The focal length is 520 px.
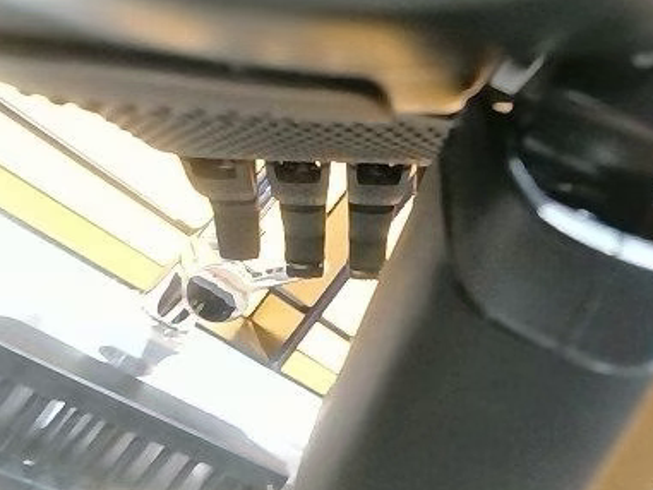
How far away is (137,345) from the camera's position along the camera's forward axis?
14.81 inches

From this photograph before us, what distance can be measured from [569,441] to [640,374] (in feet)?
0.033

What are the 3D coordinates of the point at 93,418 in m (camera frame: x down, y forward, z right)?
(0.111, 0.335, -0.147)

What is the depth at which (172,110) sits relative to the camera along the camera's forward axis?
0.065 m

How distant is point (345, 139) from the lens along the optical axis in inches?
2.81

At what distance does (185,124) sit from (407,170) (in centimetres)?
6.5

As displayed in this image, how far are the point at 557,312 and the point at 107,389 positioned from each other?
34.6 centimetres

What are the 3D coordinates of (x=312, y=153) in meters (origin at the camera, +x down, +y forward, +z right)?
(-0.013, 0.078, -0.002)

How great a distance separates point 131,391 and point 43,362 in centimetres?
5.4

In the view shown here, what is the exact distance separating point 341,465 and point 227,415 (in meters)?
0.340

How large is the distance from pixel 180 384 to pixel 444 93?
358mm

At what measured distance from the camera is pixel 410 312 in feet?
0.183

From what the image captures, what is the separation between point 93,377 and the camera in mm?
342

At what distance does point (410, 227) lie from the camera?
0.062 m

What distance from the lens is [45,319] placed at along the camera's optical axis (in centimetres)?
35.5

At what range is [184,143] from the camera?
0.077 metres

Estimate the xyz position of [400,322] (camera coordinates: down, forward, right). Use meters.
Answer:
(0.009, 0.057, 0.008)

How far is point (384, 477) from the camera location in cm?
5.9
